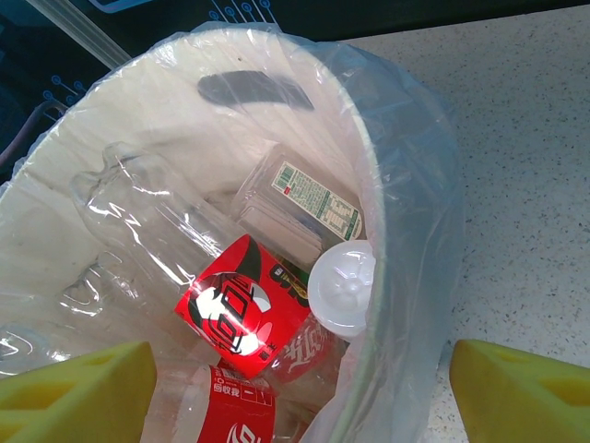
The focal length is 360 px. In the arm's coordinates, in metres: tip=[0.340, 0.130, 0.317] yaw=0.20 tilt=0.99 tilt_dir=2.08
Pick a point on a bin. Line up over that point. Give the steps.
Bin: at (119, 119)
Where the gripper would land: (439, 389)
Gap right in the picture ≈ -0.149 m
Gap up in the picture ≈ 0.166 m
Picture right, in the arm's axes = (cos(yaw), sin(yaw)) = (cos(0.20), sin(0.20)) = (0.980, 0.199)
Picture up, in the arm's axes = (-sin(yaw), cos(yaw)) = (-0.199, 0.980)
Move = gap right × picture right + gap up × picture up = -0.149 × (0.980, 0.199) + 0.166 × (-0.199, 0.980) = (-0.179, 0.133) m
New position = tip + move = (0.340, 0.130) + (-0.179, 0.133) = (0.161, 0.263) m
Length of the move = √((-0.179)² + 0.133²) = 0.223 m
Lined up before moving (within 0.02 m)? 0.223 ≥ 0.02, so no
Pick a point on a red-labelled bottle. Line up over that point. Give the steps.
Red-labelled bottle: at (241, 309)
Where the gripper would land: (439, 389)
Gap right in the picture ≈ -0.078 m
Gap up in the picture ≈ 0.039 m
Picture right, in the arm's axes = (cos(yaw), sin(yaw)) = (cos(0.20), sin(0.20)) = (0.980, 0.199)
Picture up, in the arm's axes = (-sin(yaw), cos(yaw)) = (-0.199, 0.980)
Move = gap right × picture right + gap up × picture up = -0.078 × (0.980, 0.199) + 0.039 × (-0.199, 0.980) = (-0.084, 0.023) m
New position = tip + move = (0.340, 0.130) + (-0.084, 0.023) = (0.256, 0.153) m
Length of the move = √((-0.084)² + 0.023²) = 0.087 m
Lined up before moving (within 0.02 m)? 0.087 ≥ 0.02, so no
